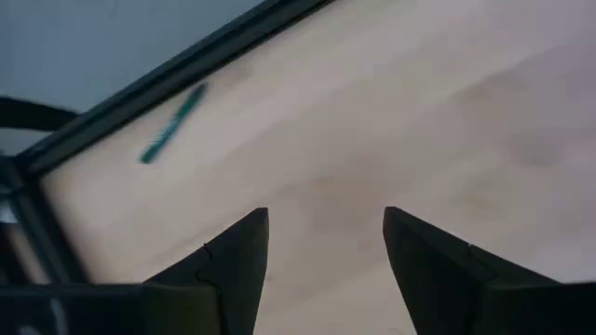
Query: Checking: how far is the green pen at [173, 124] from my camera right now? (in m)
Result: 0.265 metres.
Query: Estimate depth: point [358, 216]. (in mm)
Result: 254 millimetres.
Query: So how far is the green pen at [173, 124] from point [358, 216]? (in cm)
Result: 18.0 centimetres.
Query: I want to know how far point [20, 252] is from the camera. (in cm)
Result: 26.6 centimetres.
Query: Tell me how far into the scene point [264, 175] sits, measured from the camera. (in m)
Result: 0.260 metres.
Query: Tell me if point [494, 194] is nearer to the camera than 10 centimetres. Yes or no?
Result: No.
